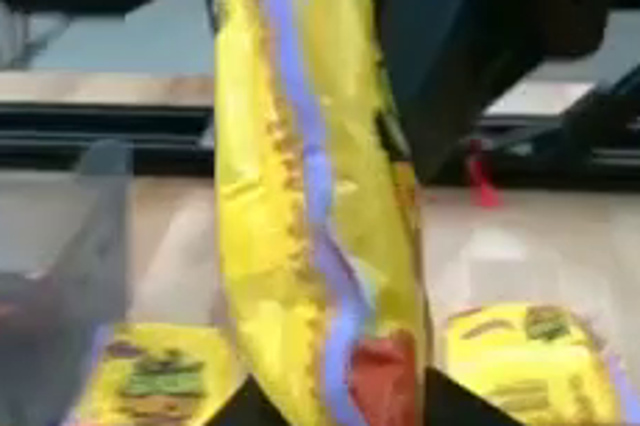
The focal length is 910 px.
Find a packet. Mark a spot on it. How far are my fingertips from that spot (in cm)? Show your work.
Where the fingertips would meet: pixel (350, 405), depth ≈ 11.0 cm
Packet: pixel (318, 193), depth ≈ 8.0 cm
Ahead = object depth − fingertip depth = 8.0 − 11.0 = -3.0 cm
Right of the fingertips ≈ -0.6 cm
Down from the fingertips ≈ -2.4 cm
Distance = √(ahead² + right² + down²) = √((-3.0)² + (-0.6)² + (-2.4)²) = 3.9 cm
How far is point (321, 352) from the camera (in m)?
0.078
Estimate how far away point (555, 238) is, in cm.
51.0
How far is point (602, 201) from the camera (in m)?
0.545
